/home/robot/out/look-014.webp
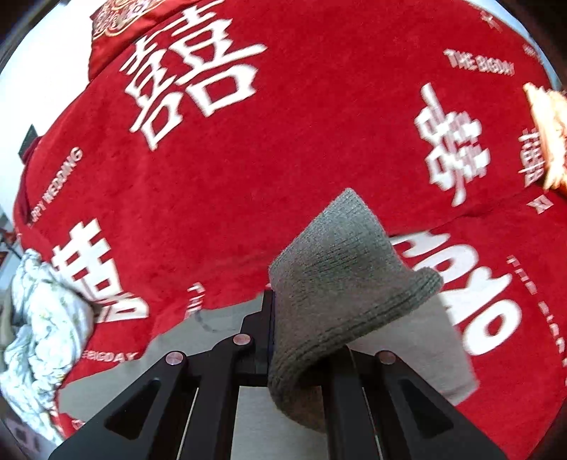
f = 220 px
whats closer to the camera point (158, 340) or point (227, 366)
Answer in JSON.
{"value": "point (227, 366)"}
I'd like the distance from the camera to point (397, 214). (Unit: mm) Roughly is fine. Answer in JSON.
{"value_mm": 296}
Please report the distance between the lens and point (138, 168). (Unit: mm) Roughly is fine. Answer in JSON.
{"value_mm": 307}
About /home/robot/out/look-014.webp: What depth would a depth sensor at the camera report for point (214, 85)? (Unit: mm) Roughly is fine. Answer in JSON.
{"value_mm": 242}
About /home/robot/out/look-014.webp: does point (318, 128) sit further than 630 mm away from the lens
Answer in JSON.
{"value": false}
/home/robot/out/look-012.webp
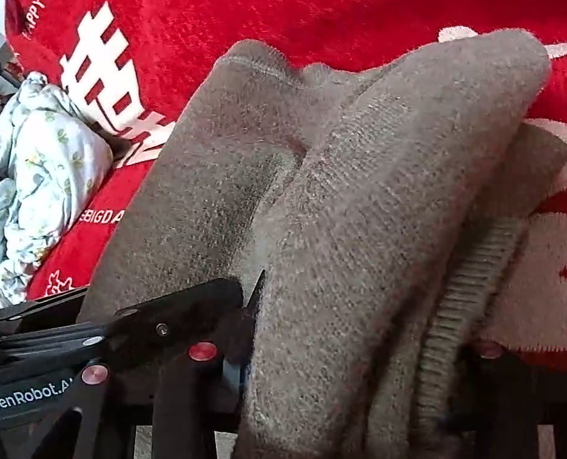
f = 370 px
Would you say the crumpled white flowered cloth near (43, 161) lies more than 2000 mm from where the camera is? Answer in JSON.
{"value": false}
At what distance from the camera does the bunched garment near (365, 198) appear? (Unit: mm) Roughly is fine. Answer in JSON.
{"value_mm": 88}
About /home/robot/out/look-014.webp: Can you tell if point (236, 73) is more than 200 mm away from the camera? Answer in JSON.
{"value": true}
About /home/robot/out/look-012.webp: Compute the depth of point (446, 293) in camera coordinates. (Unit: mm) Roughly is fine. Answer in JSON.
{"value_mm": 91}
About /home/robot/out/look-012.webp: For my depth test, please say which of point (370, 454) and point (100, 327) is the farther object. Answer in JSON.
{"value": "point (100, 327)"}
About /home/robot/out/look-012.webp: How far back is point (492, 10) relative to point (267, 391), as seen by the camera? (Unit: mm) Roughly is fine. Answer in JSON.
{"value_mm": 107}
